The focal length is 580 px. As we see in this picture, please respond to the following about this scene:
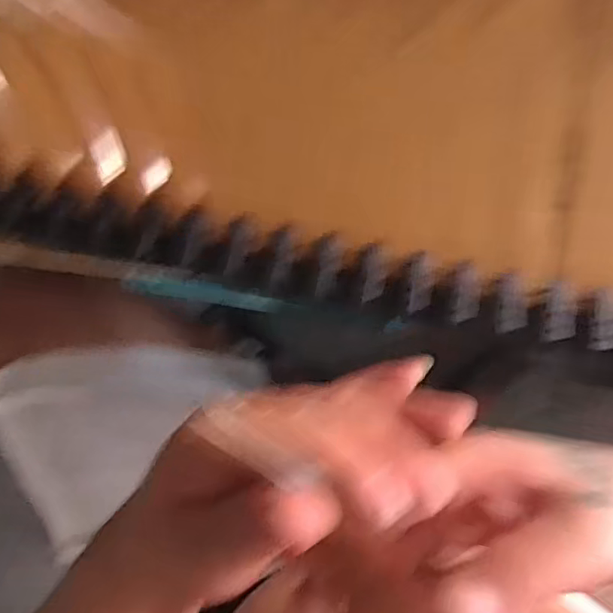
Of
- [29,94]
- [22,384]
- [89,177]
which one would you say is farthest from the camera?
[22,384]

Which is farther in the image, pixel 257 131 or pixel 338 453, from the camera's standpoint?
pixel 257 131

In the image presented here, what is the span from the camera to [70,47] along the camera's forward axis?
0.31 metres

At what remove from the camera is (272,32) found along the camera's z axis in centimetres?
35.5

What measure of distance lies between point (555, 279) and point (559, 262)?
0.036 ft

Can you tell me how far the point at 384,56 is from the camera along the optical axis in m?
0.36

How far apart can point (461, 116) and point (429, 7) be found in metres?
0.07

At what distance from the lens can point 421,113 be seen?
36.9cm

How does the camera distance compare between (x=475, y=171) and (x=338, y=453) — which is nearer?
(x=338, y=453)

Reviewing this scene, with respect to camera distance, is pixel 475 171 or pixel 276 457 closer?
pixel 276 457

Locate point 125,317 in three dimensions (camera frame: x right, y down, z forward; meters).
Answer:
(-0.153, 0.011, 0.510)

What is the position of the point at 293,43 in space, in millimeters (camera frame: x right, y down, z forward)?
(-6, -156, 358)

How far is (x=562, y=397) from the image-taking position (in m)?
0.51

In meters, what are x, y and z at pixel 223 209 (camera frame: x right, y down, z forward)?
(-0.050, -0.060, 0.369)

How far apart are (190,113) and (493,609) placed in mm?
298

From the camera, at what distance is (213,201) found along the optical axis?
372mm

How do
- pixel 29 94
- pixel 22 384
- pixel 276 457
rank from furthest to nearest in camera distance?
pixel 22 384 > pixel 29 94 > pixel 276 457

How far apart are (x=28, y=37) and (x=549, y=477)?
321mm

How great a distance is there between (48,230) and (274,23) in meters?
0.19

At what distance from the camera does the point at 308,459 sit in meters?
0.18

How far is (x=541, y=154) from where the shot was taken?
0.36 metres

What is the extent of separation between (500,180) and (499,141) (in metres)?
0.02

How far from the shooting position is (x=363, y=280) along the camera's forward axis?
352 mm
